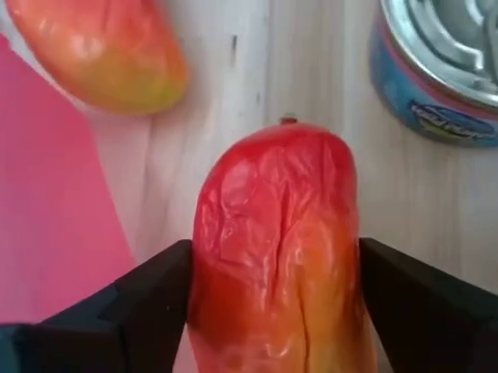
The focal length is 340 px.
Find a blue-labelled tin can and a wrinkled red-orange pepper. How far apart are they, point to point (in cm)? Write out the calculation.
Blue-labelled tin can: pixel (473, 58), depth ≈ 9.6 cm
Wrinkled red-orange pepper: pixel (280, 319), depth ≈ 8.3 cm
Difference in the image plane ≈ 9.1 cm
Depth difference = 9.6 - 8.3 = 1.3 cm
Distance = sqrt(difference in the image plane^2 + depth difference^2) = sqrt(9.1^2 + 1.3^2) = 9.2 cm
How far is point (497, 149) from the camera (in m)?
0.128
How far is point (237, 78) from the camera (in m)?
0.153
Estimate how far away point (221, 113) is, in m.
0.151
